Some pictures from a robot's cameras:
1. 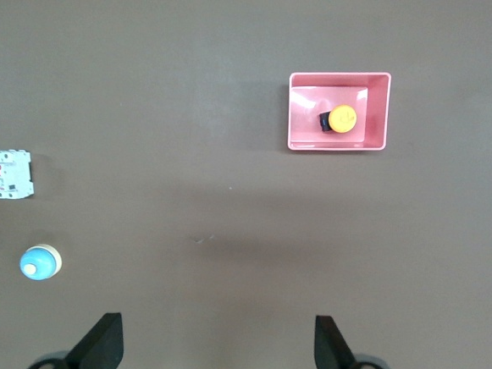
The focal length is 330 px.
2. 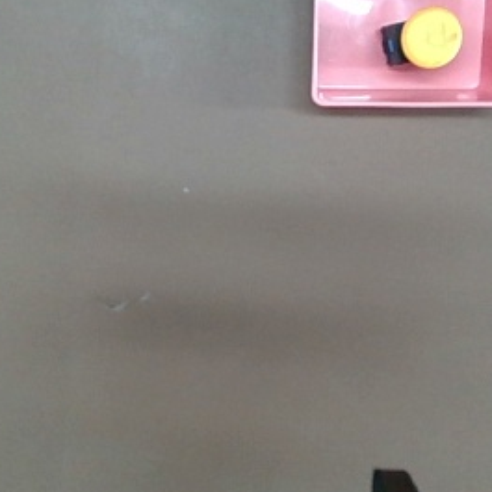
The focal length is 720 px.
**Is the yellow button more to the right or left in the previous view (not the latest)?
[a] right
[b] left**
[a] right

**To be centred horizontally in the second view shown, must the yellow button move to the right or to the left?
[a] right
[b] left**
[b] left

